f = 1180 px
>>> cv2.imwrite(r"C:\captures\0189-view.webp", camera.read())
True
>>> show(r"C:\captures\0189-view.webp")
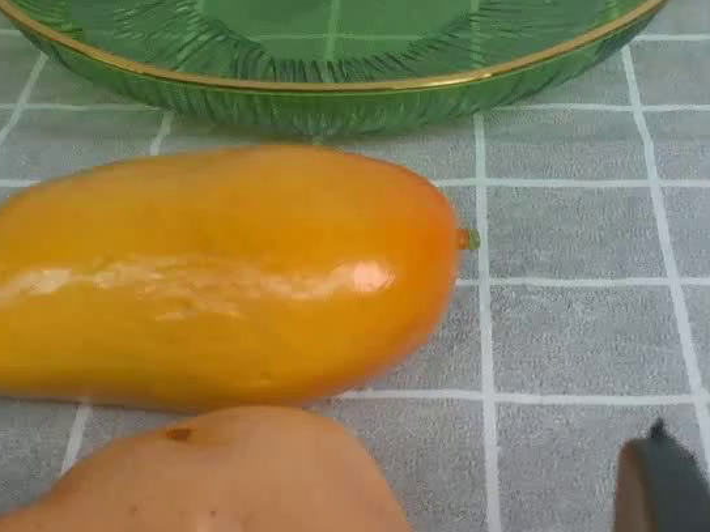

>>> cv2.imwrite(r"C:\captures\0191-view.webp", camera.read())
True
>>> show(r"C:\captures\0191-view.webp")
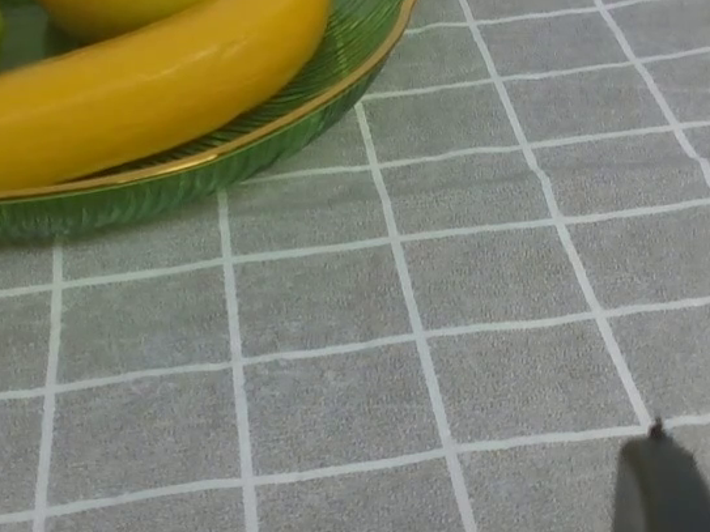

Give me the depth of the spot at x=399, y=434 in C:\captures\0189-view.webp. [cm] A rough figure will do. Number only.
27
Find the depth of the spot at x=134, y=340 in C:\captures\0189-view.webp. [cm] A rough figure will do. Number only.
25
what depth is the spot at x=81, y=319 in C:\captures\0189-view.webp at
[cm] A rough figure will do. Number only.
25
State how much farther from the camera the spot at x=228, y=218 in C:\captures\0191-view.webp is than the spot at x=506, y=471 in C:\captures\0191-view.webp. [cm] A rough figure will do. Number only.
7
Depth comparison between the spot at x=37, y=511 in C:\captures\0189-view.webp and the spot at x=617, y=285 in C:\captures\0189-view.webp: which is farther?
spot at x=617, y=285 in C:\captures\0189-view.webp
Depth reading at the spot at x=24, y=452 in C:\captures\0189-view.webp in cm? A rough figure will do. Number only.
27
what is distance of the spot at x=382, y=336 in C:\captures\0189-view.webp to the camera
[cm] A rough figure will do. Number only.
25
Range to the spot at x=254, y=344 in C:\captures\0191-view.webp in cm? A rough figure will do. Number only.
31
